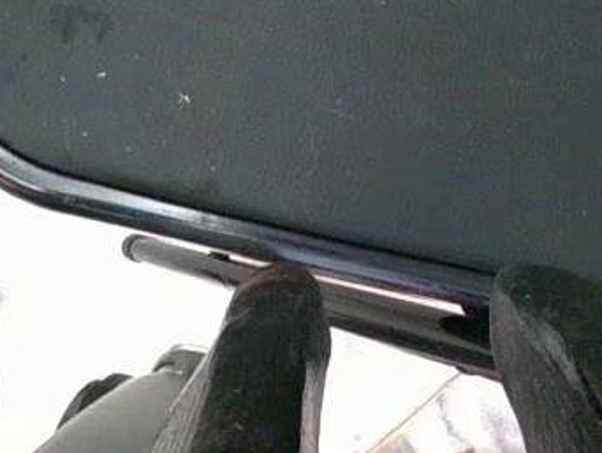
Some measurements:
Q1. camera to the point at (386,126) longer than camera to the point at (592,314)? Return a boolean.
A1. true

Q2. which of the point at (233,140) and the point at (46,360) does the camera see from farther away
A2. point at (46,360)

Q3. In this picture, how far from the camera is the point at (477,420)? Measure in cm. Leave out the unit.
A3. 66.6

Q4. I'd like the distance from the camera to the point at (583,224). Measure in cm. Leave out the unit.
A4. 23.5

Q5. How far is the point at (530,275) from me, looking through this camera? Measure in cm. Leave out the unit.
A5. 8.7

